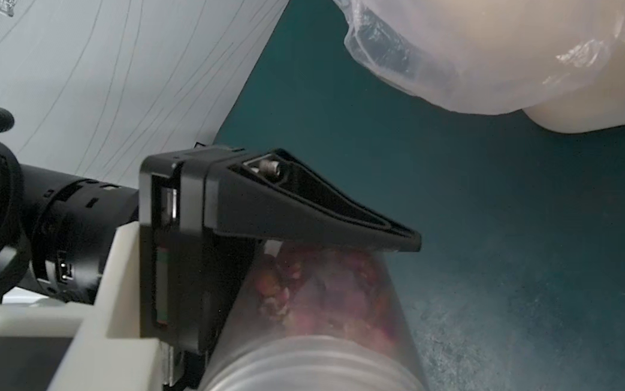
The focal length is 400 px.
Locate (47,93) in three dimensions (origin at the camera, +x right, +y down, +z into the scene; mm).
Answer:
(-370, -129, 573)

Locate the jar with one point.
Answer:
(318, 385)

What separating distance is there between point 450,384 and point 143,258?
322 mm

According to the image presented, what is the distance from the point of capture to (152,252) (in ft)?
0.456

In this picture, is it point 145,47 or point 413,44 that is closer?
point 413,44

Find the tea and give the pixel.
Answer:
[318,286]

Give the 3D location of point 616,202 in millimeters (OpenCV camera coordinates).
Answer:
(238, 7, 318)

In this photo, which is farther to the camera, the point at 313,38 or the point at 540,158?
the point at 313,38

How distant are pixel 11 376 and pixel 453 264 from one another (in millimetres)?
367

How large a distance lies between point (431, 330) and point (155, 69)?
0.531m

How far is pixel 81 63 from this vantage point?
22.66 inches

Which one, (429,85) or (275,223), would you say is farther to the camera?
(429,85)

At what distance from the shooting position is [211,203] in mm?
138

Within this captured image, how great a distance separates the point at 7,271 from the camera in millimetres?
158

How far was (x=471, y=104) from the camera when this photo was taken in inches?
8.57

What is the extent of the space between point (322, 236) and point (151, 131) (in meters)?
0.620

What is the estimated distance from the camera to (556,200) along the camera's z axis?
1.135ft

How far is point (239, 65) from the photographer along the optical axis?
707 mm

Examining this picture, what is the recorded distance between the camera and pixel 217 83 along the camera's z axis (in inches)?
27.70
